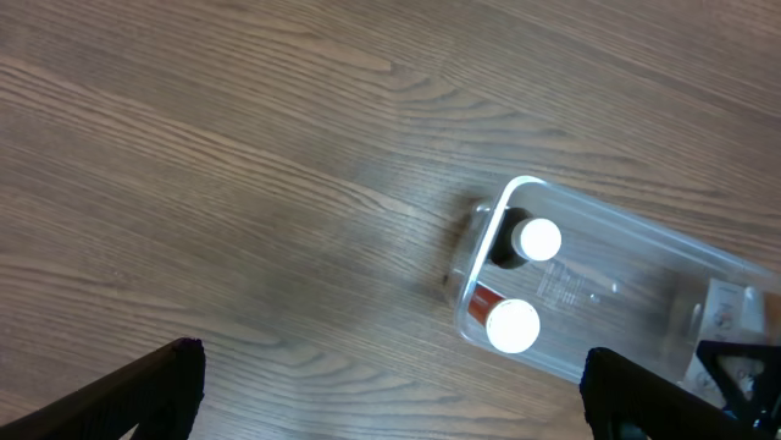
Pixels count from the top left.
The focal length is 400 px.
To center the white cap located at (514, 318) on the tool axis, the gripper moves 7.7 cm right and 9.1 cm down.
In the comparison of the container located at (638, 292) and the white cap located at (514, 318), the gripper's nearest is the white cap.
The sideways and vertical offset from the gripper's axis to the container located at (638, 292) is 25.3 cm right and 17.1 cm down.
